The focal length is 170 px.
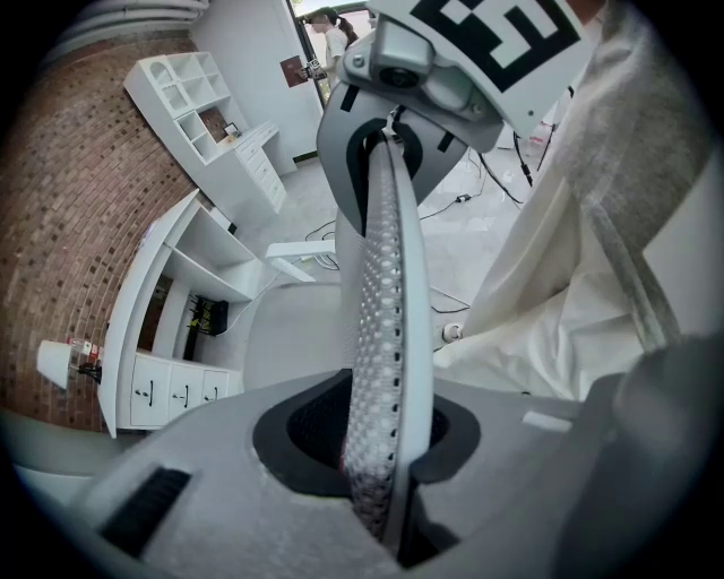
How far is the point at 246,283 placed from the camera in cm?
111.0

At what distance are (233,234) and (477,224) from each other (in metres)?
2.34

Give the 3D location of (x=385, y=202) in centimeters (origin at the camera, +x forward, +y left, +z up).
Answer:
(8.6, -1.2, 4.4)

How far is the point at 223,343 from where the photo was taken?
1019mm

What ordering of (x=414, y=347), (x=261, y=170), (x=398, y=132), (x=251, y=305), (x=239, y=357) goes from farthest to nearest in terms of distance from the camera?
(x=261, y=170) > (x=251, y=305) > (x=239, y=357) > (x=398, y=132) > (x=414, y=347)

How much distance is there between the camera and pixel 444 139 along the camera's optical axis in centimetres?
8.2

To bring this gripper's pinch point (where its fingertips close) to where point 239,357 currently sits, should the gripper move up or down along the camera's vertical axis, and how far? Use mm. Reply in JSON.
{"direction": "down", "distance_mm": 441}

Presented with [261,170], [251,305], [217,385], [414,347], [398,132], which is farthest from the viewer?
[261,170]

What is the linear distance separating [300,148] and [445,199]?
6.343 feet

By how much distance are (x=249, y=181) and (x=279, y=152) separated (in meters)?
0.96

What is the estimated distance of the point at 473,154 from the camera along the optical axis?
4.938 feet

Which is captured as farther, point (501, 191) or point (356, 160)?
point (501, 191)

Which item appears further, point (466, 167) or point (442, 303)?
point (466, 167)

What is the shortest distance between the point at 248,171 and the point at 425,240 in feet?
5.01

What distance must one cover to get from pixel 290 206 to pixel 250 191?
0.42 m

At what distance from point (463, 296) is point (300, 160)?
257.7cm

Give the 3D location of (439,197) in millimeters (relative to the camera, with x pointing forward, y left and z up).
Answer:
(1257, -637, 723)

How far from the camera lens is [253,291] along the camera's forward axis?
1.16m

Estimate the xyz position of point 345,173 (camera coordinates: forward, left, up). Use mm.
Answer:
(105, 11, 76)

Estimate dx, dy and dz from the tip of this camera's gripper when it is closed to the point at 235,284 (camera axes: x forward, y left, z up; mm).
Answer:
(1017, 967, 54)

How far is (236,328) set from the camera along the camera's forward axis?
1056 mm

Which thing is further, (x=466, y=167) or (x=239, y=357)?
(x=466, y=167)

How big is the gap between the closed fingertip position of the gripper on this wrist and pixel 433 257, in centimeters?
104.0

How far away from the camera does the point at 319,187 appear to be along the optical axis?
1652 millimetres

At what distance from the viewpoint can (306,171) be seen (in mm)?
1917

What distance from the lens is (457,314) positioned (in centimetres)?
85.5

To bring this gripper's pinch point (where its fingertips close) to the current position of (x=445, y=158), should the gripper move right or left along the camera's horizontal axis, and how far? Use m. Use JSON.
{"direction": "right", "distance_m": 0.047}
